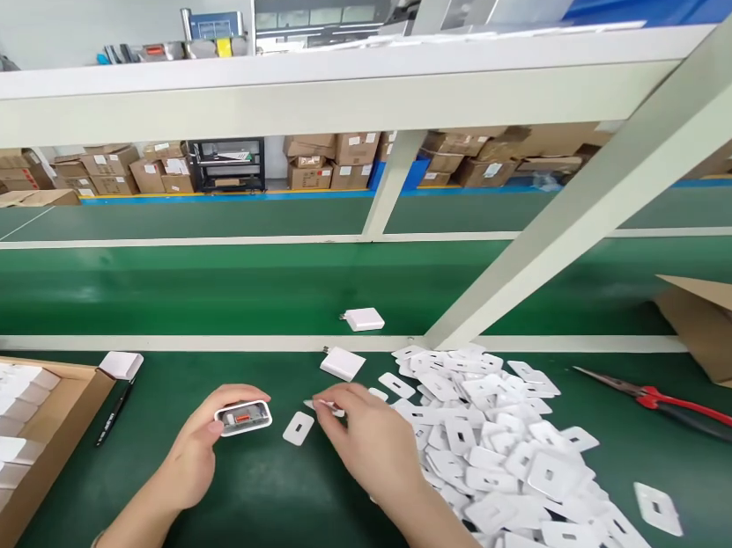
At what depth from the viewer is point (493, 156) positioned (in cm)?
364.5

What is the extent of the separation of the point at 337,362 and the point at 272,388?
0.113 meters

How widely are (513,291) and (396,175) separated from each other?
0.444 metres

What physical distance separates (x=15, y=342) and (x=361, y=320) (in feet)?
2.178

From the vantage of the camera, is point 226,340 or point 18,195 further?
point 18,195

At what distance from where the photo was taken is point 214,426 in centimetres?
21.0

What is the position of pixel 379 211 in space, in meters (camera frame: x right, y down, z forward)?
(0.026, -0.206, 0.791)

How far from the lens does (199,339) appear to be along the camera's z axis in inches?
17.35

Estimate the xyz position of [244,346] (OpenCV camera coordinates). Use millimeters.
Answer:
(-200, 167, 445)

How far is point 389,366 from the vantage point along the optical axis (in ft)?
1.594

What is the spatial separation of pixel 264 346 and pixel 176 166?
3.125m

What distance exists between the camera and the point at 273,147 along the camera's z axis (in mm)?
2791

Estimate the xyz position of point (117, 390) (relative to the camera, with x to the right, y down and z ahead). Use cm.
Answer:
(-36.2, 23.9, 31.1)

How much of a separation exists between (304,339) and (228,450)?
24.8 cm

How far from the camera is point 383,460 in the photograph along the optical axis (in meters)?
0.263

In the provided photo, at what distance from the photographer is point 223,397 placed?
23.4 cm

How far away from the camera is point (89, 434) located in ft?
0.827

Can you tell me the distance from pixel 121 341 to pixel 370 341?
1.492 feet

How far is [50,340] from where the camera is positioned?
0.343m
